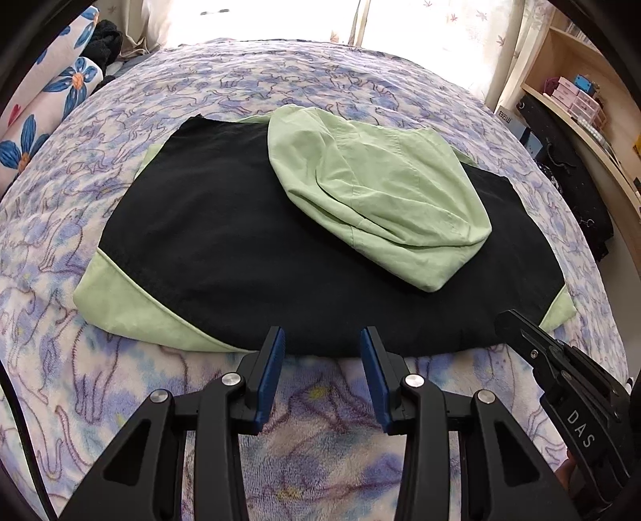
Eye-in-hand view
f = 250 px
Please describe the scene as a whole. A black and pale green hooded garment lies on a bed covered with a purple, blue and white patterned spread. Black gripper jaws with blue inner edges reach in from the bottom of the view. Floral-patterned fabric is visible at the upper left, with light curtains at the back and wooden shelving on the right.
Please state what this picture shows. The picture shows a black and light green hooded garment laid out on a patterned bedspread, with a pair of black gripper jaws in the foreground.
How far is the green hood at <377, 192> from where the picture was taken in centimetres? 18.8 cm
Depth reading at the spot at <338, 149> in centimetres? 26.0 cm
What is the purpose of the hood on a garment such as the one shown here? A hood is normally used to cover the wearer's head and protect it from wind, rain or cold.
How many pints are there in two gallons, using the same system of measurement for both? Sixteen pints.
